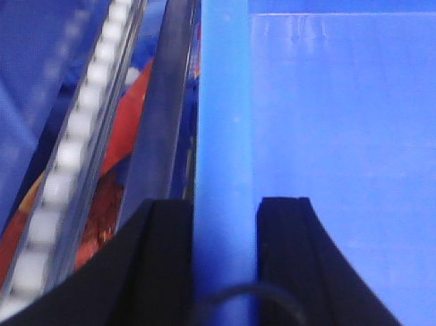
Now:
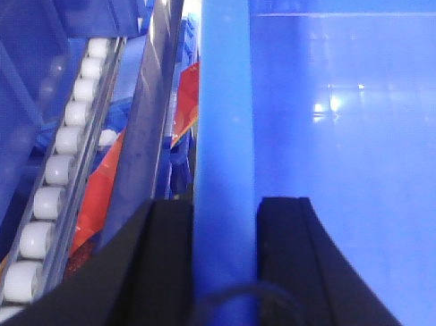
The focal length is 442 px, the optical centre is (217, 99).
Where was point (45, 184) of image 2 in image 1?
[66, 137]
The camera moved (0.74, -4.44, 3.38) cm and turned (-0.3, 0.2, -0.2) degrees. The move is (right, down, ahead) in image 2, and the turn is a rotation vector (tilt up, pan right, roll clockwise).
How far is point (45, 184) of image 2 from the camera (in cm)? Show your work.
In image 1: (66, 137)
Lens distortion: small
Without the rotation = (66, 137) rotated by (0.3, -0.2, 0.2) degrees = (64, 134)
Shift in y = 134 − 184 = -50 px
Pixels from centre = 134 − 99 = 35 px
Depth = (focal length × move down − pixels from centre × move ahead) ÷ shift = (442 × (-4.44) − 35 × 3.38) ÷ (-50) = (-1962.48 − 118.3) ÷ (-50) = -2080.78 ÷ (-50) = 41.6 cm
